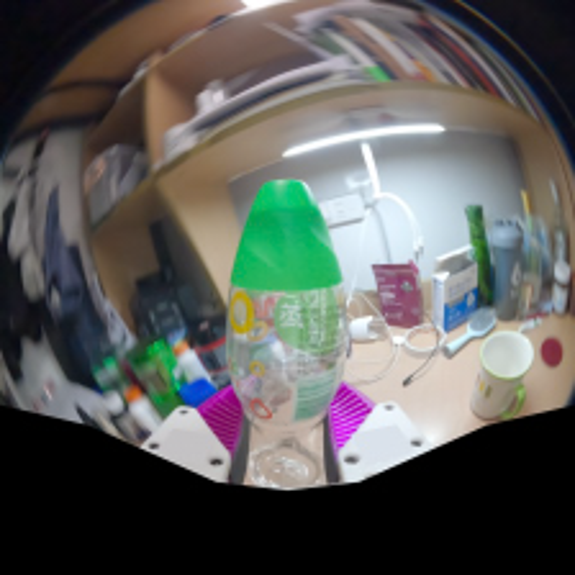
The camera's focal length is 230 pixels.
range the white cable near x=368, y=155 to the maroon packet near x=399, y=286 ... 276mm
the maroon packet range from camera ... 441mm
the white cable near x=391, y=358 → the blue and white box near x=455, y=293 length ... 190mm
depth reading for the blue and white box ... 364mm
